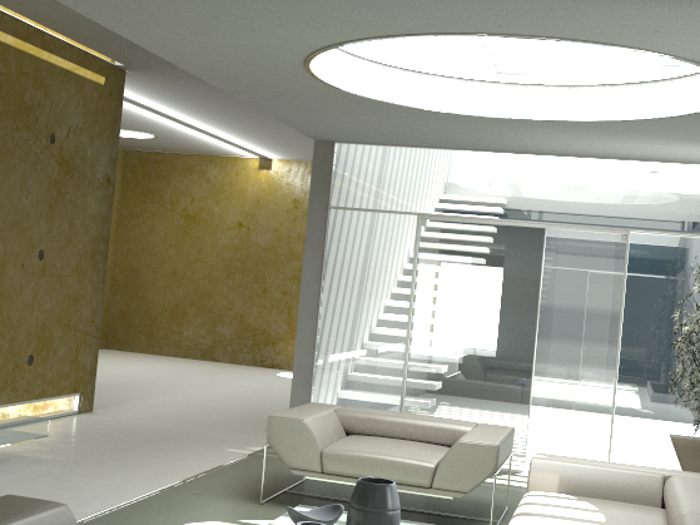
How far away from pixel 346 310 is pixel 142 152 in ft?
30.2

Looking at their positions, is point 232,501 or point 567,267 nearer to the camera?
point 232,501

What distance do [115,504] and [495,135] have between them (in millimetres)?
4043

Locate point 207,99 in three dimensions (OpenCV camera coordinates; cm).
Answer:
(-156, -178, 1207)

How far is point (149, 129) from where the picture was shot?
600 inches

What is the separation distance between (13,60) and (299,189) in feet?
29.2

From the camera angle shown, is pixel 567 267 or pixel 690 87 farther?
pixel 567 267

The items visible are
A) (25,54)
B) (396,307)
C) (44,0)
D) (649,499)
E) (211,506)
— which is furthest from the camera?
(396,307)

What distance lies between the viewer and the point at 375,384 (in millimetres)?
9737

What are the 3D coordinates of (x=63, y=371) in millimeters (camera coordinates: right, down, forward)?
(-2591, 984, 9990)

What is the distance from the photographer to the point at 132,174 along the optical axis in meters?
18.1

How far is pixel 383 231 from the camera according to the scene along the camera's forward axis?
9.77 m

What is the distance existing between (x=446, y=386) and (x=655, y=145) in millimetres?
2687

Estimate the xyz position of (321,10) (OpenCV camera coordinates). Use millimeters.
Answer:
(-134, -1165, 5130)

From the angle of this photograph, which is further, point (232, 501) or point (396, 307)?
point (396, 307)

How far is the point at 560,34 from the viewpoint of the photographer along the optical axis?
518cm

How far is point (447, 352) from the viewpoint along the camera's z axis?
956 cm

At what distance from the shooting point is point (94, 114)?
33.3 ft

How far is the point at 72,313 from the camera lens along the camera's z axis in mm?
10051

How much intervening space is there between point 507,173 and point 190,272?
9208 mm

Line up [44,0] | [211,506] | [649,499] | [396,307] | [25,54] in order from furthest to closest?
[396,307] > [25,54] > [44,0] > [211,506] > [649,499]

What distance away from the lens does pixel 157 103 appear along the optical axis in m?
12.7

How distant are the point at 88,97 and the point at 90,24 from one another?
1.37 meters
